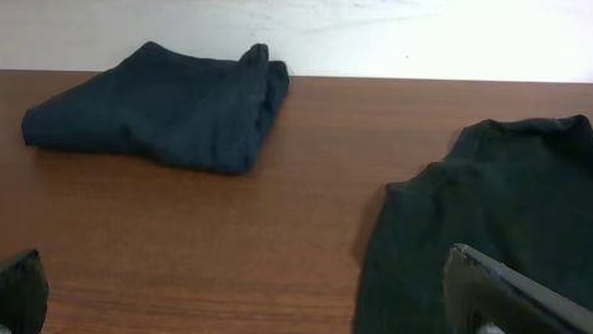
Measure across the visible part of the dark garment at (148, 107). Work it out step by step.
Physical size ≈ 28.3 cm
Opposite edges: (34, 106), (278, 109)
Apparent size = √((278 − 34)² + (109 − 106)²) = 244 px
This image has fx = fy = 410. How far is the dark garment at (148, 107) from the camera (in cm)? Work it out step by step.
Depth = focal length × physical size ÷ apparent size = 410 × 28.3 ÷ 244 = 47.6 cm
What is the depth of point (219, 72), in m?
0.56
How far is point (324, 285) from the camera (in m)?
0.30
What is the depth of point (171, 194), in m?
0.39
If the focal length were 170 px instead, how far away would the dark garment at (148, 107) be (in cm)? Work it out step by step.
Depth = focal length × physical size ÷ apparent size = 170 × 28.3 ÷ 244 = 19.7 cm
